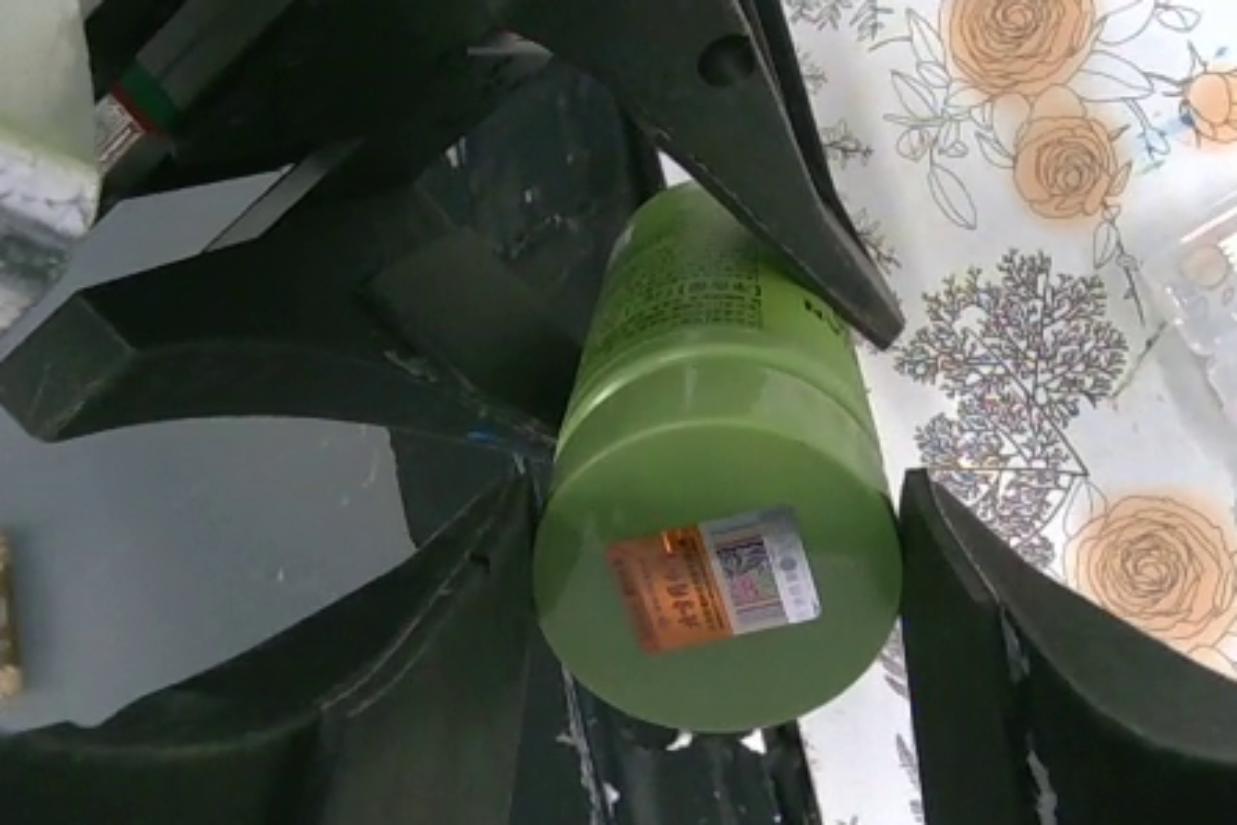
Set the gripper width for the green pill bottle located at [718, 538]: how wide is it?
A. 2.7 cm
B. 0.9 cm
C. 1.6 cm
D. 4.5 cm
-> D. 4.5 cm
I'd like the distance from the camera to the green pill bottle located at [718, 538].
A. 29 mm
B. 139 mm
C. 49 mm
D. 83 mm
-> B. 139 mm
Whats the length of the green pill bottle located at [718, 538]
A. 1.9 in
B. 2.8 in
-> B. 2.8 in
